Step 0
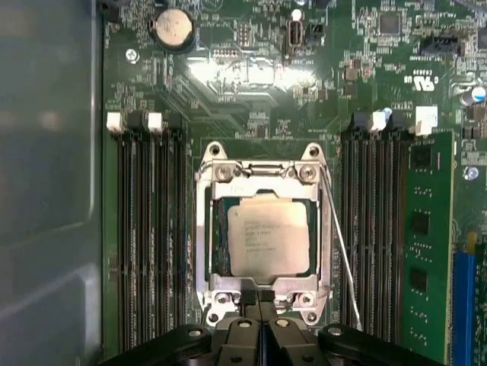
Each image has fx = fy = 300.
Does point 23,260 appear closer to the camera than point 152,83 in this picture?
Yes
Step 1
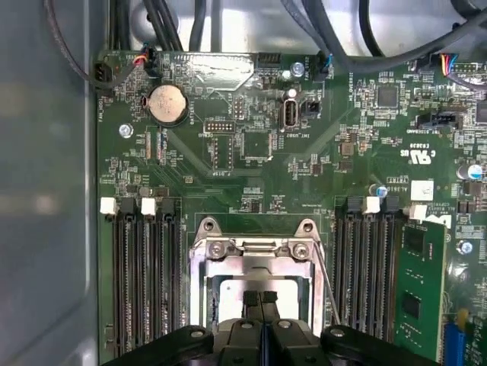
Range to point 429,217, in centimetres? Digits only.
17.3
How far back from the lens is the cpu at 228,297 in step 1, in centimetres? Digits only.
16.4
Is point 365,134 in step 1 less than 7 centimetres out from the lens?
No
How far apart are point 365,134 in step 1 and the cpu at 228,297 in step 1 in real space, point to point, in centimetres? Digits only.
11.8
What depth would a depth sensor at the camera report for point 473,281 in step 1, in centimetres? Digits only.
17.5
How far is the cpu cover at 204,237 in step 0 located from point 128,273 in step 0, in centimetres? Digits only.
4.6
